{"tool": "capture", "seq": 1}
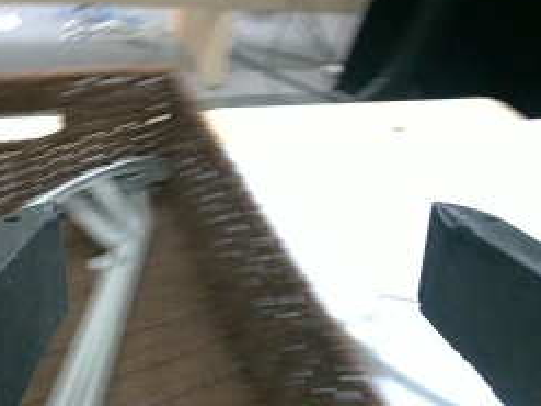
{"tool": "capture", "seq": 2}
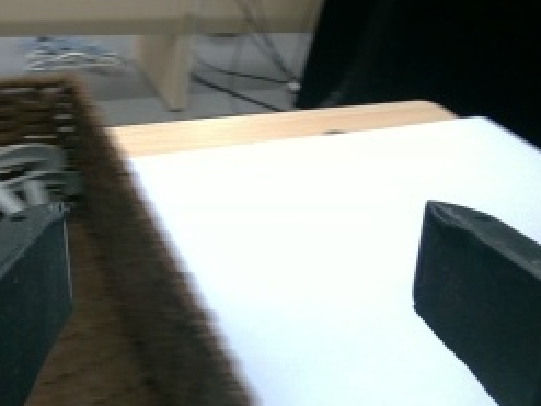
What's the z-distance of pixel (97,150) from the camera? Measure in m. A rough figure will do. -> approx. 0.30 m
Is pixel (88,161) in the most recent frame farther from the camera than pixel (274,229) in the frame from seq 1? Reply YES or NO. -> YES
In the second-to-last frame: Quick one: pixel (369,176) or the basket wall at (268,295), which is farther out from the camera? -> pixel (369,176)
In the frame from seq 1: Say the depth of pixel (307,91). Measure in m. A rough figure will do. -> approx. 2.06 m
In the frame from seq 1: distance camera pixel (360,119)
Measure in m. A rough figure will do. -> approx. 0.65 m
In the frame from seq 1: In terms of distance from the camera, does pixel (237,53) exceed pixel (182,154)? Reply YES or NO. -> YES
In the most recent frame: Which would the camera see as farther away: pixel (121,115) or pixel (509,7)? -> pixel (121,115)
